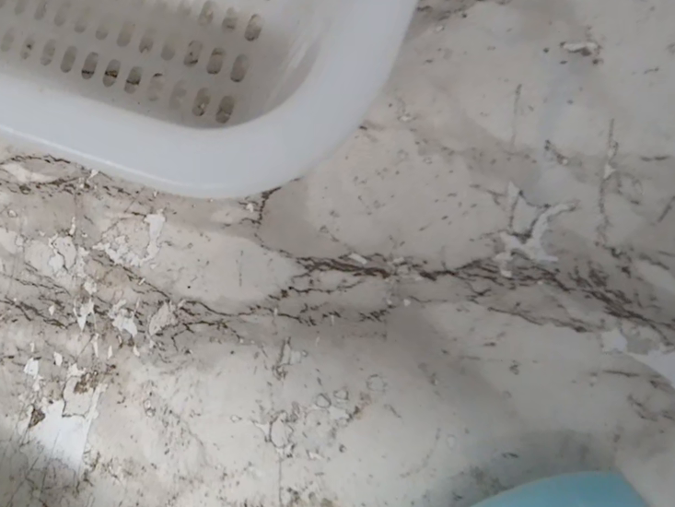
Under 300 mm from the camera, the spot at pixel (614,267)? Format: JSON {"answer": true}
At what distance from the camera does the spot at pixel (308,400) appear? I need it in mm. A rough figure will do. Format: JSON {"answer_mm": 223}
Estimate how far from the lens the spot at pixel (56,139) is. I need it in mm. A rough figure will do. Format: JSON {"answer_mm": 123}
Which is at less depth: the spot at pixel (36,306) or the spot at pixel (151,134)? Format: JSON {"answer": "spot at pixel (151,134)"}
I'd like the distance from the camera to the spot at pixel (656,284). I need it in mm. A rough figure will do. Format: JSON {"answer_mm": 241}
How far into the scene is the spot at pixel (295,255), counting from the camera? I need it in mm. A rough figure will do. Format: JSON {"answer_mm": 231}
